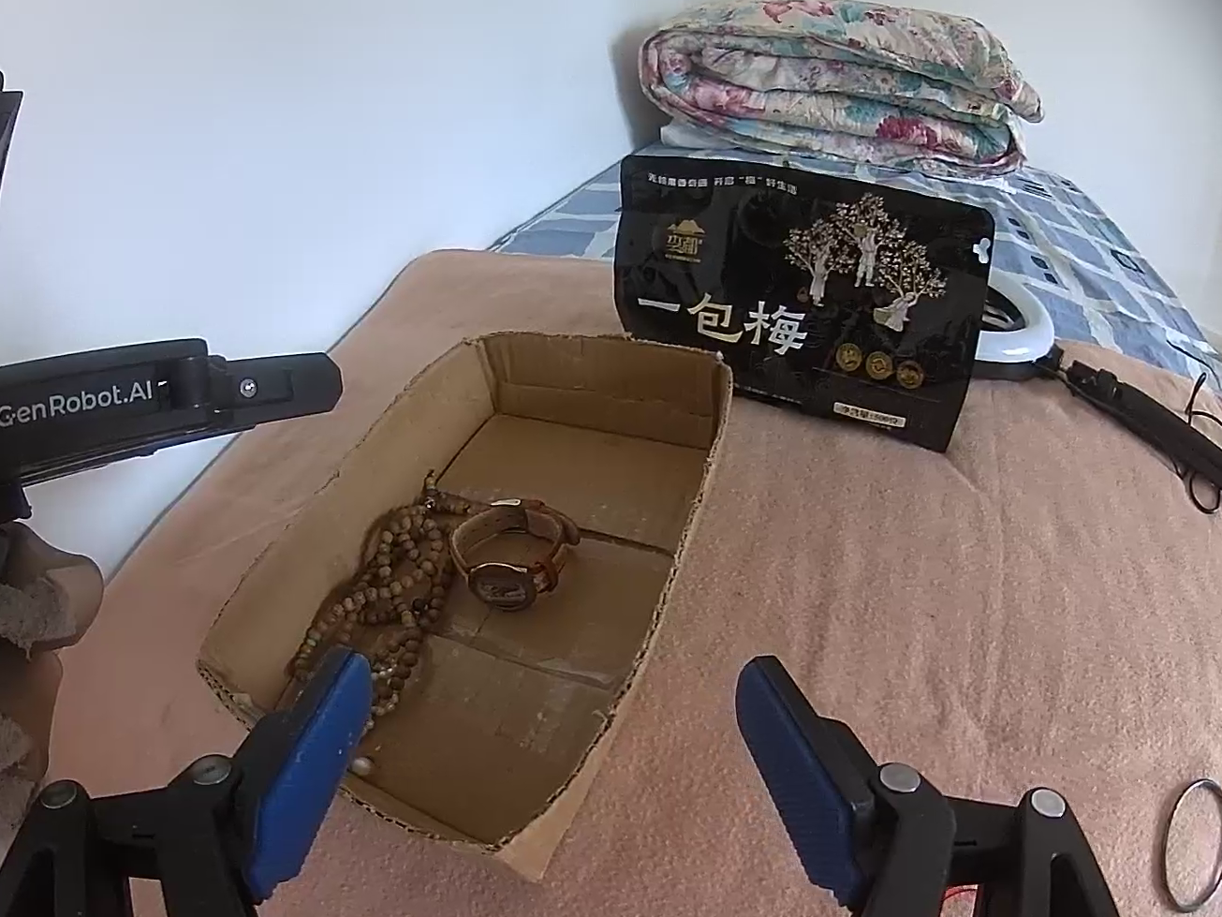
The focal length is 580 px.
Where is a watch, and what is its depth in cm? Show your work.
Location: (508, 586)
Opposite edges: (467, 583), (565, 515)
Apparent size = sqrt((565 - 467)^2 + (583 - 515)^2) = 119 px
Physical size: about 5.9 cm
Depth = focal length * physical size / apparent size = 580 * 5.9 / 119 = 28.8 cm
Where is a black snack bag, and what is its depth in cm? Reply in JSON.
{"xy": [836, 295], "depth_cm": 29.3}
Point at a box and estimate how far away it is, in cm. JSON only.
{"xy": [488, 756], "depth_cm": 22.2}
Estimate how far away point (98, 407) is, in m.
0.083
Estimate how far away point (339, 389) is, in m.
0.173
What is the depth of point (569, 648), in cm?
25.4
